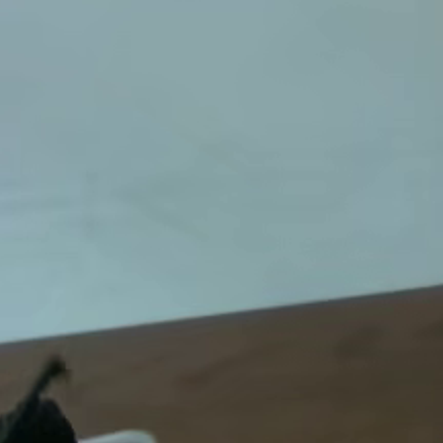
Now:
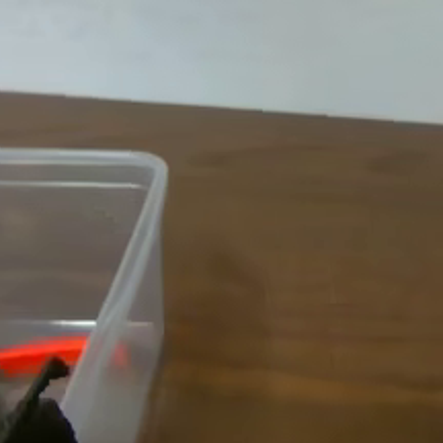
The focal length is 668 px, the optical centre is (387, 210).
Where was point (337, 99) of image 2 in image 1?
[296, 289]
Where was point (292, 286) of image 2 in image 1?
out of view
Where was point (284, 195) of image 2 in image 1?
[263, 403]
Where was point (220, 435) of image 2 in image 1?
out of view
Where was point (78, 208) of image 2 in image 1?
out of view
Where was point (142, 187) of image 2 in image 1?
out of view
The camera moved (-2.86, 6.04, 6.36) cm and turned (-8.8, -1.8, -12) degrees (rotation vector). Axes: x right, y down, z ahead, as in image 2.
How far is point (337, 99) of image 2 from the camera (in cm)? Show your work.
In image 1: (296, 289)
Lens distortion: small
Without the rotation = (296, 289) rotated by (8.8, 1.8, 12) degrees = (314, 168)
Shift in y = 168 - 99 = 69 px
Pixels from centre = 168 - 210 = -42 px
Depth = (focal length * move down - pixels from centre * move ahead) / shift = (668 * 6.04 - (-42) * 6.36) / 69 = (4034.72 - (-267.12)) / 69 = 4301.84 / 69 = 62.3 cm
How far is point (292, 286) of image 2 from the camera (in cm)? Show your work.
In image 1: out of view, so can't triangulate
Depth by eye: about 39.9 cm
